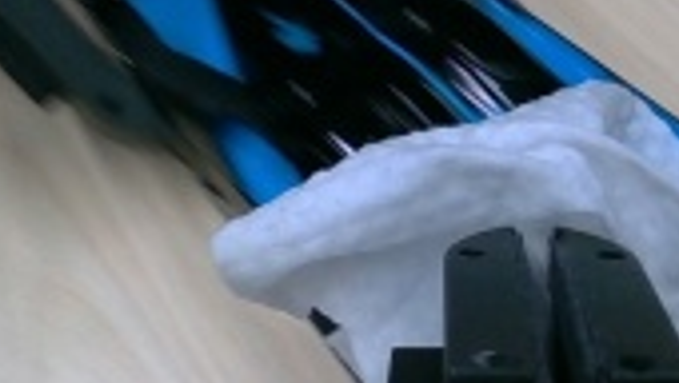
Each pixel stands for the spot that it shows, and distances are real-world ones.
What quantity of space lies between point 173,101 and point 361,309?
72 millimetres

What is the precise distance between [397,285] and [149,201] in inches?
3.61

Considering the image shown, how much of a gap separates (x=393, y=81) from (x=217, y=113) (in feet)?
0.097

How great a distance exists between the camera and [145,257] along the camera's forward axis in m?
0.166

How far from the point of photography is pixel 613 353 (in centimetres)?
6.7

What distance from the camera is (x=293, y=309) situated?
0.321ft

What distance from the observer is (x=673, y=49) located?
0.583ft

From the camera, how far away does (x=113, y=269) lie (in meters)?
0.166

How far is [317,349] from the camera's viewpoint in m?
0.149

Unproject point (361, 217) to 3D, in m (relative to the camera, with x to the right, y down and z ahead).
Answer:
(0.003, 0.003, 0.090)

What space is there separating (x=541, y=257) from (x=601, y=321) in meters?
0.018

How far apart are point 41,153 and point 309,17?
6.6 centimetres

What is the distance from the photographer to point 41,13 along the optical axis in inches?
6.26

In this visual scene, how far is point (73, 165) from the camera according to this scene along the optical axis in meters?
0.183

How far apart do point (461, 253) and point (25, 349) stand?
0.331ft

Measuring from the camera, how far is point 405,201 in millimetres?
89

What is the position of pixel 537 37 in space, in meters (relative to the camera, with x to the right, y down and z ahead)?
(0.035, -0.027, 0.151)

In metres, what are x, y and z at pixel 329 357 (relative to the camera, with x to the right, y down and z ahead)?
(-0.001, 0.028, 0.147)
